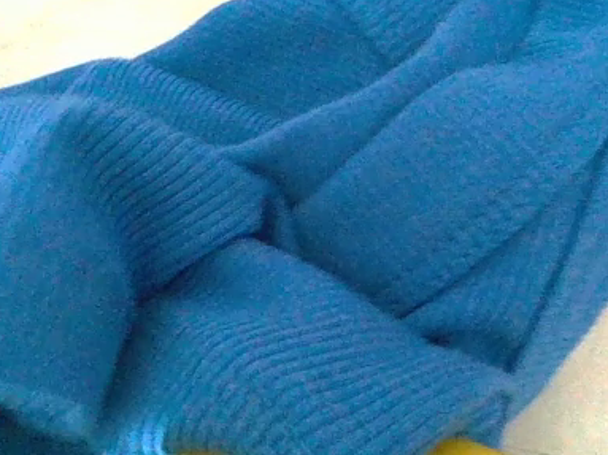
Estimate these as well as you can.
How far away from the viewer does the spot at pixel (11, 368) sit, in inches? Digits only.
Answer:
3.1
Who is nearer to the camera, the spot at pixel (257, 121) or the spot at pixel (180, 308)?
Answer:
spot at pixel (180, 308)
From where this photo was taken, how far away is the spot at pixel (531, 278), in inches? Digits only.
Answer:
4.0
